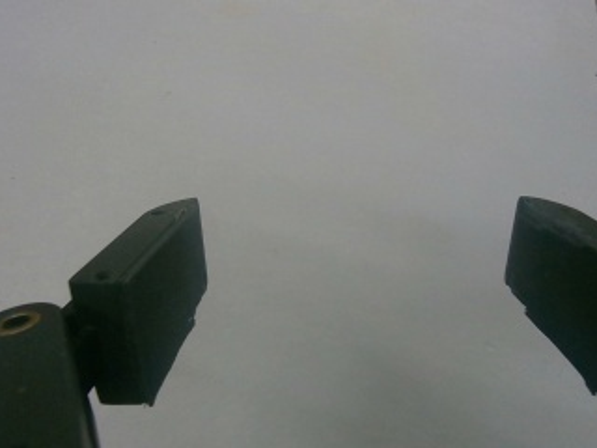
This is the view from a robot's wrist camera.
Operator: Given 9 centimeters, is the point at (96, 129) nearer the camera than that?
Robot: no
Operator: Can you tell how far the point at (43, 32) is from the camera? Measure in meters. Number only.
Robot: 0.264
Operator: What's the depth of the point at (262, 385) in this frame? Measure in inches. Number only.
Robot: 5.4
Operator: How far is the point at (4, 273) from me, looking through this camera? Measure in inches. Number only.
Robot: 6.4
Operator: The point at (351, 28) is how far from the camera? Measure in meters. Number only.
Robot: 0.276
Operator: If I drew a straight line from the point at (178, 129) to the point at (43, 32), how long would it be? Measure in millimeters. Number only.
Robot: 132
